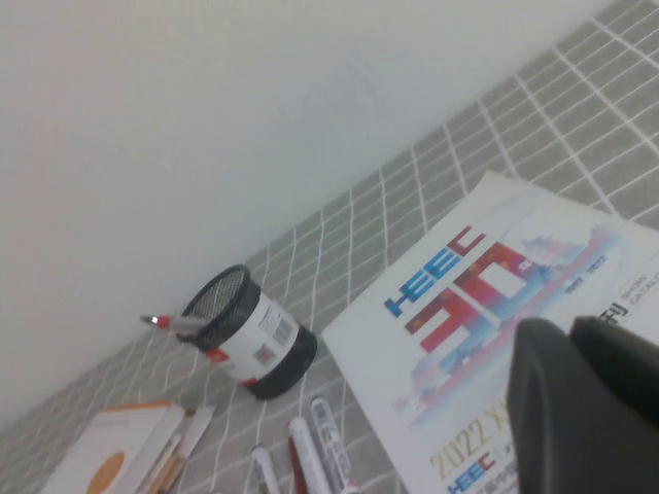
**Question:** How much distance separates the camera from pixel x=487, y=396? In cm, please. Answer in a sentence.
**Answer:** Pixel x=487, y=396 lies at roughly 36.4 cm from the camera.

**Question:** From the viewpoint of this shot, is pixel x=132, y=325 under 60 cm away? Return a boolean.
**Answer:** false

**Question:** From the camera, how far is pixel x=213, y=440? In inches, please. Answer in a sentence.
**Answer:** The range from the camera to pixel x=213, y=440 is 22.4 in.

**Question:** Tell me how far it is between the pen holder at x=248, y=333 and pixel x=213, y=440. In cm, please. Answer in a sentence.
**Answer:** The distance from the pen holder at x=248, y=333 to pixel x=213, y=440 is 11.0 cm.

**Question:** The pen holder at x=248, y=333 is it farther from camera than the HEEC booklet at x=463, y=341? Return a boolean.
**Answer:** true

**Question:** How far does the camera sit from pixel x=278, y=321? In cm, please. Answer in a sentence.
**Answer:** The estimated depth of pixel x=278, y=321 from the camera is 55.6 cm.

